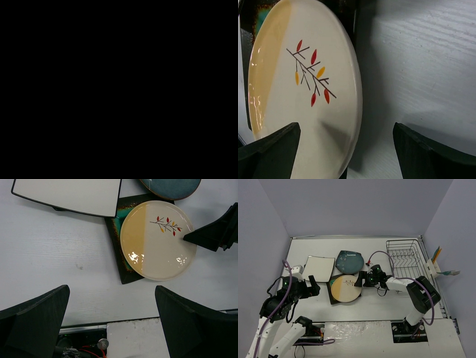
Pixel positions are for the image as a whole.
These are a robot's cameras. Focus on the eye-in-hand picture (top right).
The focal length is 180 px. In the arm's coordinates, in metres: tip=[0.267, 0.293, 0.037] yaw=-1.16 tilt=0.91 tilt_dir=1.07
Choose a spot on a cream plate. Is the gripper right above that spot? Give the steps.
Cream plate: pixel (302, 93)
Spot straight below the gripper: (367, 118)
Gap right in the picture: about -0.062 m
Gap up in the picture: about 0.023 m
Picture right, in the arm's axes = (cos(yaw), sin(yaw)) = (cos(-1.16), sin(-1.16)) = (0.399, -0.917)
Picture up, in the arm's axes = (-sin(yaw), cos(yaw)) = (0.917, 0.399)
Move = gap right * picture right + gap up * picture up = -0.062 * (0.399, -0.917) + 0.023 * (0.917, 0.399) = (-0.004, 0.066) m
Goal = tip + move = (0.267, 0.293) + (-0.004, 0.066) = (0.263, 0.359) m
Distance to move = sqrt((-0.004)^2 + 0.066^2) = 0.066 m
Lined up (within 0.02 m)? 0.066 >= 0.02, so no
